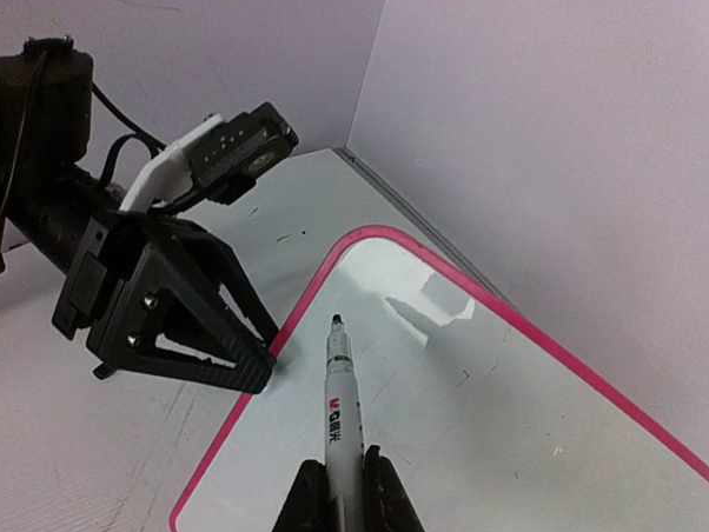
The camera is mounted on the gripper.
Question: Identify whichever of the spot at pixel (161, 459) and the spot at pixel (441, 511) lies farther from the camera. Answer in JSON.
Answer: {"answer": "spot at pixel (161, 459)"}

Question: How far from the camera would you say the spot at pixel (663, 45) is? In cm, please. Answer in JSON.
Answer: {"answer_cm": 28.1}

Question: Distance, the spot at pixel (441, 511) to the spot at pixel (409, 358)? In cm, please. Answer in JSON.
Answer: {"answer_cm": 8.4}

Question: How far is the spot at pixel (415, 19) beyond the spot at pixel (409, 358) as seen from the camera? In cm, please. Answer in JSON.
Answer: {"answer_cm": 33.7}

